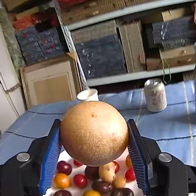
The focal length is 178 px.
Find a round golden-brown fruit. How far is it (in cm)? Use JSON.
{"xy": [94, 133], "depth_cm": 10.1}
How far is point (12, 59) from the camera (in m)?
1.67
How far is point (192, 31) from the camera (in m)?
1.15
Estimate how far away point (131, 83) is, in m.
1.50
